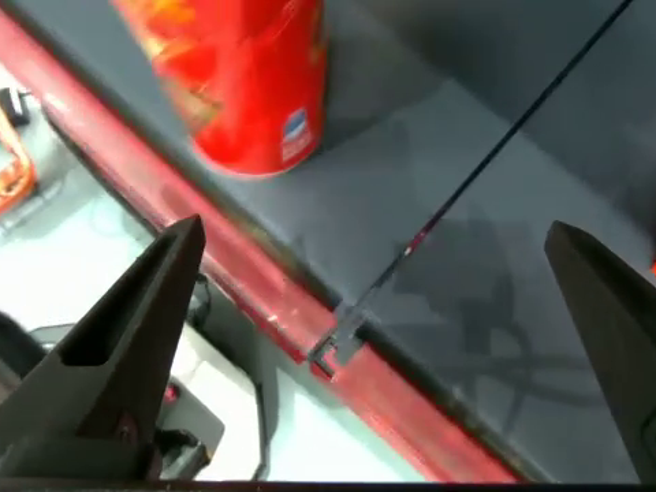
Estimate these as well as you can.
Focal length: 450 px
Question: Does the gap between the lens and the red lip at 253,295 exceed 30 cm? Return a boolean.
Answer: false

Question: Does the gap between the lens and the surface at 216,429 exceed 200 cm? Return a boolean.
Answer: false

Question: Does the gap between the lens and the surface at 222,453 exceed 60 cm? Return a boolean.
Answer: true

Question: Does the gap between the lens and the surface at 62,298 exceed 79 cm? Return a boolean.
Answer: true

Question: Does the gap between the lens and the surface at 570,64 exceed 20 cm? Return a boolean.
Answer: true

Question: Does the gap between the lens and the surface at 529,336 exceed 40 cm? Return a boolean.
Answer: false

